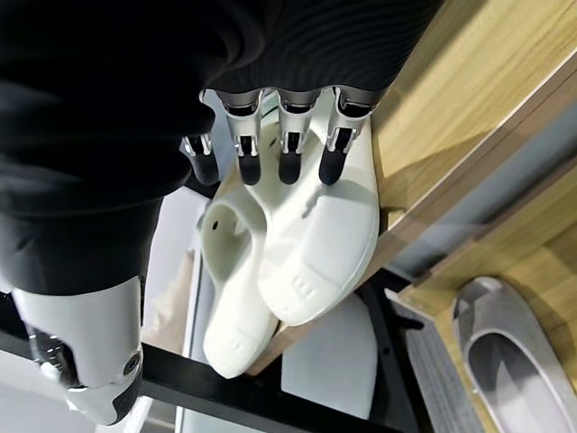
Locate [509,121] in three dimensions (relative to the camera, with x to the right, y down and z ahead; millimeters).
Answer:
(89, -41, 108)

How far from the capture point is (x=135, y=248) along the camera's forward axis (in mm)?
65

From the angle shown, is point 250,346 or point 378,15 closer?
point 378,15

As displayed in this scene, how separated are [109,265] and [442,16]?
18.7cm

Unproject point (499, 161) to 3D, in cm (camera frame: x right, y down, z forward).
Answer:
(9.3, -2.9, 11.9)

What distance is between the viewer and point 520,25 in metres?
0.11

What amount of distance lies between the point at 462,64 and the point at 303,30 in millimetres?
111

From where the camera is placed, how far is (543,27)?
101mm

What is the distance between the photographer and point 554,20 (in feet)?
0.32

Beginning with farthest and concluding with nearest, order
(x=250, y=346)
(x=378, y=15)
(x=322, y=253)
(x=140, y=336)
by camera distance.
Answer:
(x=250, y=346) → (x=322, y=253) → (x=140, y=336) → (x=378, y=15)

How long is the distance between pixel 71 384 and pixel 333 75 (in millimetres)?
106

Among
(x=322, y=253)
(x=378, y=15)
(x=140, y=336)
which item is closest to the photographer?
(x=378, y=15)

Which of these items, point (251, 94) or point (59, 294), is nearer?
point (59, 294)

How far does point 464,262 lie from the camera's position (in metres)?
0.41

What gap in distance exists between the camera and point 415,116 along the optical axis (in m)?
0.15

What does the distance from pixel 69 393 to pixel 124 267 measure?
0.04m

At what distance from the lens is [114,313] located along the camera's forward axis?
0.229 feet

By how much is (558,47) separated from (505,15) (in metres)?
0.03

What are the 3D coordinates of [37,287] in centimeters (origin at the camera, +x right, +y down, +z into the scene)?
(-4.8, 1.2, 5.8)

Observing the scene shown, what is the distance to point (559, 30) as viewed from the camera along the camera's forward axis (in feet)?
0.32

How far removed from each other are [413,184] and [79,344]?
146 mm

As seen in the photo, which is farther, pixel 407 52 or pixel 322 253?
pixel 322 253

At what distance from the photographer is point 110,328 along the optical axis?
0.07 meters
